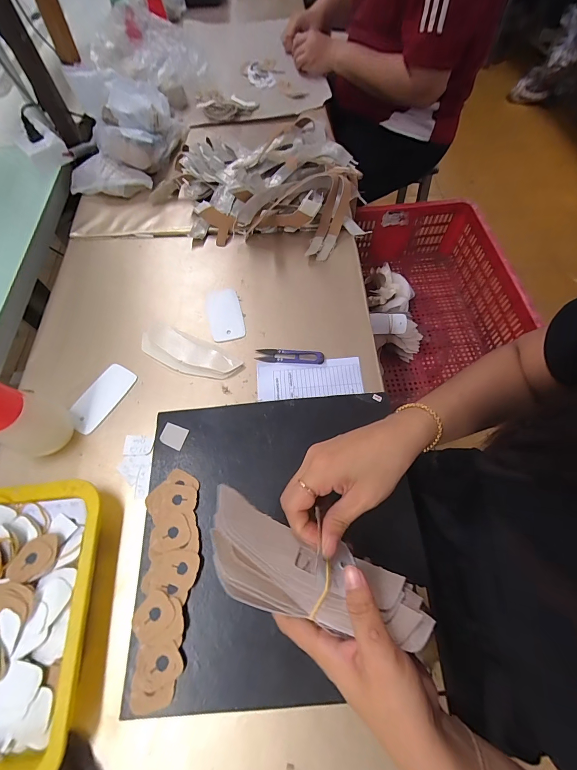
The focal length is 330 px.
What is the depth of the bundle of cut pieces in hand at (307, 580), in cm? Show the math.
Endpoints: (210, 529), (430, 638)
Physical size ~ 19.8 cm
Size in the image = sqrt((430 - 210)**2 + (638 - 529)**2) = 246 px
Distance = focal length * physical size / size in the image = 330 * 19.8 / 246 = 26.6 cm
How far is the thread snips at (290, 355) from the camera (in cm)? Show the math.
Endpoints: (256, 355), (325, 358)
Physical size ~ 10.3 cm
Size in the image = sqrt((325 - 256)**2 + (358 - 355)**2) = 69 px
Distance = focal length * physical size / size in the image = 330 * 10.3 / 69 = 49.3 cm
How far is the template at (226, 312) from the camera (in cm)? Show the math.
Endpoints: (220, 289), (230, 341)
Physical size ~ 8.5 cm
Size in the image = sqrt((230 - 220)**2 + (341 - 289)**2) = 53 px
Distance = focal length * physical size / size in the image = 330 * 8.5 / 53 = 52.9 cm
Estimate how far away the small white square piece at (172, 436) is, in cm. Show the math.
Endpoints: (162, 431), (184, 441)
Physical size ~ 3.2 cm
Size in the image = sqrt((184 - 162)**2 + (441 - 431)**2) = 24 px
Distance = focal length * physical size / size in the image = 330 * 3.2 / 24 = 44.0 cm
